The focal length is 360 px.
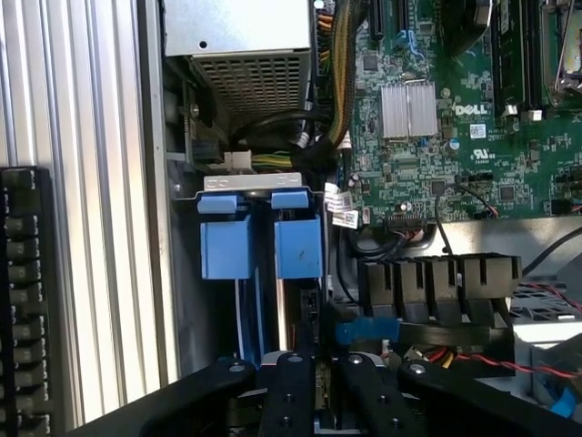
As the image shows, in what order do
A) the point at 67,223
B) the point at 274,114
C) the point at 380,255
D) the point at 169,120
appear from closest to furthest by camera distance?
1. the point at 169,120
2. the point at 274,114
3. the point at 380,255
4. the point at 67,223

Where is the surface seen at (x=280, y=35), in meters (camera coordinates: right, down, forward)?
(-0.004, -0.079, 0.151)

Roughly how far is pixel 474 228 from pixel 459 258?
8.9 cm

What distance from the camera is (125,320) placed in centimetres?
33.0

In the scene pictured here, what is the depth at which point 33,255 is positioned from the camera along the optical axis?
29.6cm

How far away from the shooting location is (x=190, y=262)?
17.5 centimetres

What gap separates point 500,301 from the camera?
8.89 inches

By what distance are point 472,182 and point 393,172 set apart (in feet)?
0.220

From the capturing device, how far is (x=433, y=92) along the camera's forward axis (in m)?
0.287

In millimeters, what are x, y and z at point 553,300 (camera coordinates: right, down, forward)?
(194, 58, 261)

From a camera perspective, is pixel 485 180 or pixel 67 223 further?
pixel 67 223

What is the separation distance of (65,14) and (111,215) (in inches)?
7.33

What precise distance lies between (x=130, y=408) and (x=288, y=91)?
17.1 cm

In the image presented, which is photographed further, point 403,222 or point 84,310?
point 84,310

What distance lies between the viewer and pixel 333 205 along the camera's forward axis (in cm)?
23.9

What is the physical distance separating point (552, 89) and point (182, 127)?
303mm

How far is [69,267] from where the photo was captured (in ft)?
1.069

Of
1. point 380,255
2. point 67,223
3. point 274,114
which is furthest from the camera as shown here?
point 67,223

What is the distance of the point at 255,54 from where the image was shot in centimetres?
15.3

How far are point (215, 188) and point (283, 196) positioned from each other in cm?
3.2

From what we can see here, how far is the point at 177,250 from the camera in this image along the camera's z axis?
0.521 feet

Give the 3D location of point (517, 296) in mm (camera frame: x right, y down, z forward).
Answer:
(182, 59, 284)
